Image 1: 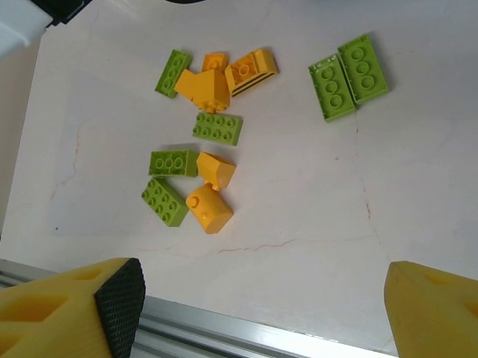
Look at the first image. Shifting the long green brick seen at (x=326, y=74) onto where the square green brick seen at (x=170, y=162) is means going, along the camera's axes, 179 millimeters left, 92 millimeters down and 77 millimeters forward.
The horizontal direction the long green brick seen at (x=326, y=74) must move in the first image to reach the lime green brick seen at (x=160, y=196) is left.
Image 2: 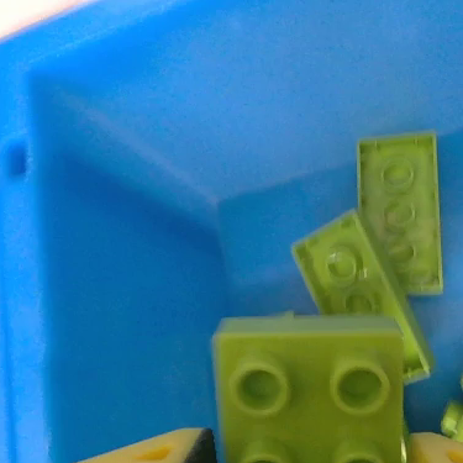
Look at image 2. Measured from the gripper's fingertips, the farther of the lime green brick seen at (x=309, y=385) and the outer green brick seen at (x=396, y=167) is the outer green brick.
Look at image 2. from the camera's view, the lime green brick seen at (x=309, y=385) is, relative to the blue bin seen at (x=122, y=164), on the right.
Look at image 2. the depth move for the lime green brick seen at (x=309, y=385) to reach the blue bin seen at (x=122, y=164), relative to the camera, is farther
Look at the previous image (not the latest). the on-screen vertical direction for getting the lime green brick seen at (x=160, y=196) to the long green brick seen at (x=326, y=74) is up
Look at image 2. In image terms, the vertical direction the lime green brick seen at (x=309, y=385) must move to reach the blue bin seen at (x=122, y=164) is up.
